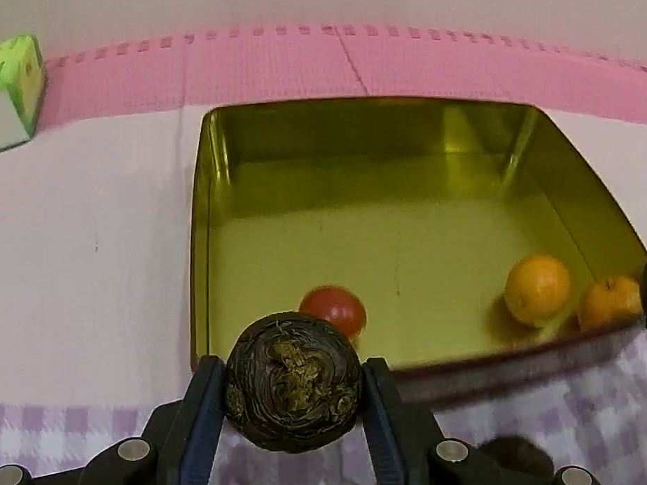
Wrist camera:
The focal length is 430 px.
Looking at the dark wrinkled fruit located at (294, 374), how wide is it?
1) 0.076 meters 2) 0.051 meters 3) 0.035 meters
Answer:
3)
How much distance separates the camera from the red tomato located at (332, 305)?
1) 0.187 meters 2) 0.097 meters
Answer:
1)
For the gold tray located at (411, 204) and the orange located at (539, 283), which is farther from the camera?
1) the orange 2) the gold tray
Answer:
2)
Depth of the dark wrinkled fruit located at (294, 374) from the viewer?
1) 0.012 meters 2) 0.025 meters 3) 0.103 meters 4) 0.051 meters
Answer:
3)
